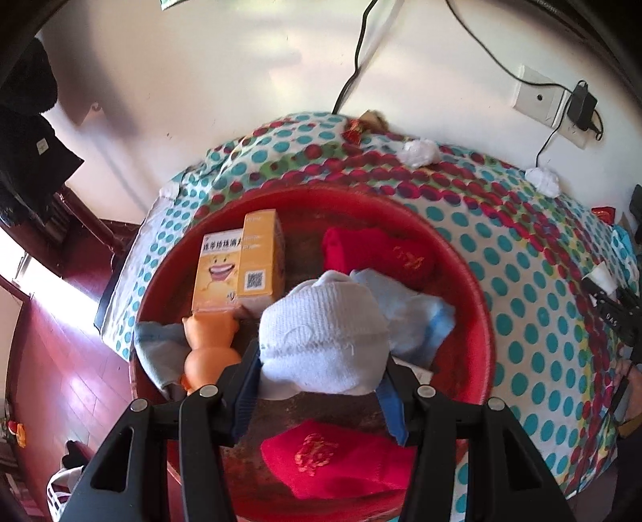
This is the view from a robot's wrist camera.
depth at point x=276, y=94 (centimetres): 35.6
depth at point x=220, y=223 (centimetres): 24.9
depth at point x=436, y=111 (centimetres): 29.9
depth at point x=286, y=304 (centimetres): 9.5
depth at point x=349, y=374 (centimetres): 7.8
